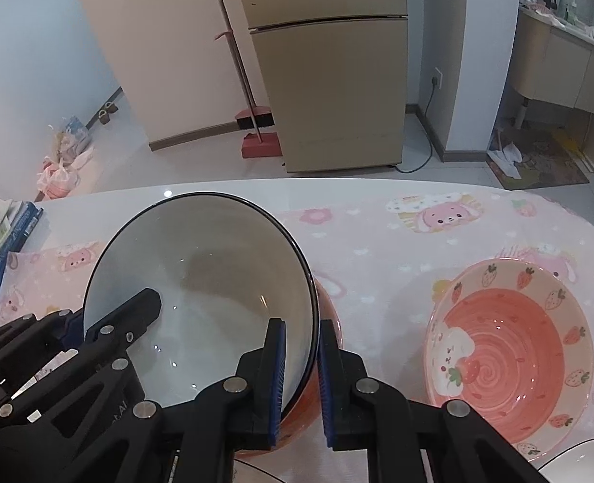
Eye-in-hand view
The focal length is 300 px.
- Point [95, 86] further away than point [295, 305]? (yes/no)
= Yes
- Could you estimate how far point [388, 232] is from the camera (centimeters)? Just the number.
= 24.5
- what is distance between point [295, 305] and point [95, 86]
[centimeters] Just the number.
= 349.0
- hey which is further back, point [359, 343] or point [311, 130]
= point [311, 130]
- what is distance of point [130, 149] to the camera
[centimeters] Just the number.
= 184.9
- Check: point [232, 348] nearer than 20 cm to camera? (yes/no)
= Yes
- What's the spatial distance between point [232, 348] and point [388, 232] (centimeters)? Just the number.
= 15.9
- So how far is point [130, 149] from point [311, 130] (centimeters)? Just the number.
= 148.5
